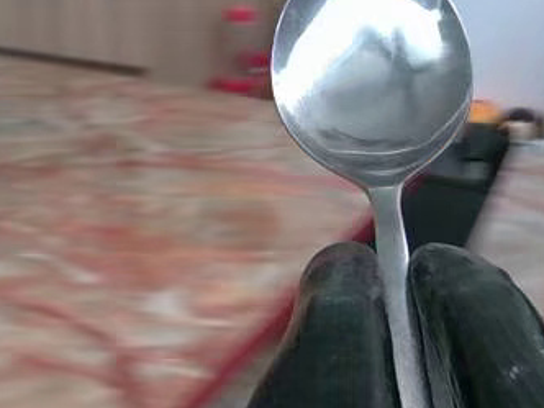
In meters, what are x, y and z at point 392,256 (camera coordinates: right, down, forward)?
(0.020, 0.009, 0.107)

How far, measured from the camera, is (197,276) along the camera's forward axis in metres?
0.45

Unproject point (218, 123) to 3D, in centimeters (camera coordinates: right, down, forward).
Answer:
(-7.1, -10.9, 91.4)

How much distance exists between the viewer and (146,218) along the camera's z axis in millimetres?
545

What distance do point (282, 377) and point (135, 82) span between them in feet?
3.56

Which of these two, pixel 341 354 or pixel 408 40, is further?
pixel 408 40

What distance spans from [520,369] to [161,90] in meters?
1.02

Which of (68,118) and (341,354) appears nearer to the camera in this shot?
(341,354)

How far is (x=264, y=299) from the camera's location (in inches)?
16.73

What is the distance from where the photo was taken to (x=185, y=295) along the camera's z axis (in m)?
0.42

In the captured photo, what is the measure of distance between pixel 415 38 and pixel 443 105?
0.54 inches

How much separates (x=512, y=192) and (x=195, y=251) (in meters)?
0.41

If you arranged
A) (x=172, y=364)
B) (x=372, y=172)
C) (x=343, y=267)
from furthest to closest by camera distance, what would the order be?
(x=172, y=364) → (x=372, y=172) → (x=343, y=267)

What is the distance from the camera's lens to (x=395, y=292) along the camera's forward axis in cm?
9.7

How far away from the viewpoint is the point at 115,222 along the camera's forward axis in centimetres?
53.3

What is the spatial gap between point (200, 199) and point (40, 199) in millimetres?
134

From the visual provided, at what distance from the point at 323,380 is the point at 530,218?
60.8cm

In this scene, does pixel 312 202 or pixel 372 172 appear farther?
pixel 312 202

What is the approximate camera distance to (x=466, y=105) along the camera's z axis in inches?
4.85

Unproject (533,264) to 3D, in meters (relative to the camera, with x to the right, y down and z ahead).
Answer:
(0.205, 0.048, 0.503)

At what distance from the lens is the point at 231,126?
35.54 inches

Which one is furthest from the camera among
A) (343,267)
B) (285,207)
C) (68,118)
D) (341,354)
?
(68,118)

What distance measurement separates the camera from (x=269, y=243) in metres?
0.51
